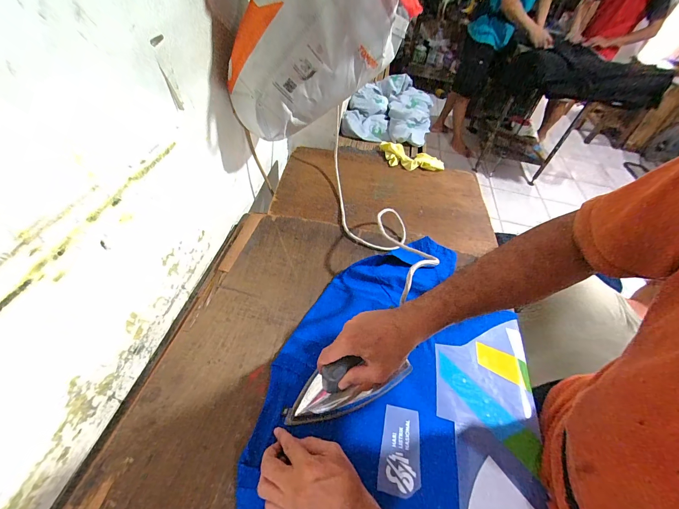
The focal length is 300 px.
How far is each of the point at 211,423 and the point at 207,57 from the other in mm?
566

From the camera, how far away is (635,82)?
1.632 metres

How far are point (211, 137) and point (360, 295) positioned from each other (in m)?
0.410

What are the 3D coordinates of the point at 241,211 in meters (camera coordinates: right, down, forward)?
(-0.258, -0.114, 0.788)

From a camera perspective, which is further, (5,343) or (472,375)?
(472,375)

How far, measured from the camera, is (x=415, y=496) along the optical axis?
402 mm

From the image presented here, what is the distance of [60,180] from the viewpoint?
0.292m

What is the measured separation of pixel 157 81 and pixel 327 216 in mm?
430

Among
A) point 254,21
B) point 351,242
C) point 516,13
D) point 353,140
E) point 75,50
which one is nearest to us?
point 75,50

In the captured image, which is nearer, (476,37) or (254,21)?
(254,21)

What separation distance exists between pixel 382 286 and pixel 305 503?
371 mm

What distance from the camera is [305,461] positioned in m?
0.360

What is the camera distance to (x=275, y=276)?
612 millimetres

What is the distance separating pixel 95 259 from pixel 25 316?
0.085 m

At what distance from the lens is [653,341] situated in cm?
30.4

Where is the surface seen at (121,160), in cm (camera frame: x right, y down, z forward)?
(-26.4, -11.4, 36.0)

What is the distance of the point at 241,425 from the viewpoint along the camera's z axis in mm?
435

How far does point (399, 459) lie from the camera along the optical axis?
0.428 m

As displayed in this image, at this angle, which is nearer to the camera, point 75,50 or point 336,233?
point 75,50

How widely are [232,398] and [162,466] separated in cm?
11.1

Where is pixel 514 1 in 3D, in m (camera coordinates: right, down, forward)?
(1.109, -1.606, 1.891)

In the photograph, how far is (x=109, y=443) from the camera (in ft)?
1.342

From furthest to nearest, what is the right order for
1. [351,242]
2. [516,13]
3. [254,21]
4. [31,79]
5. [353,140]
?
1. [516,13]
2. [353,140]
3. [351,242]
4. [254,21]
5. [31,79]
